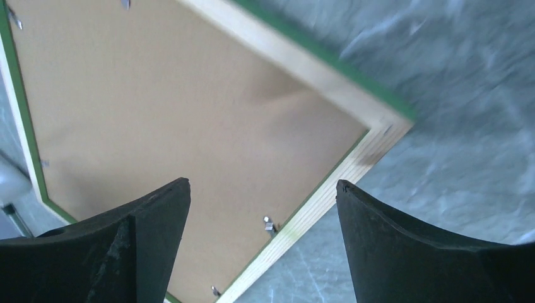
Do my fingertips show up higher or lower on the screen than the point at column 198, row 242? higher
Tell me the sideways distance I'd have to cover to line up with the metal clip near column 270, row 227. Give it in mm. right by 4
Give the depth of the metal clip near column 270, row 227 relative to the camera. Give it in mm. 240
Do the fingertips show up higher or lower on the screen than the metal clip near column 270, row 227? higher
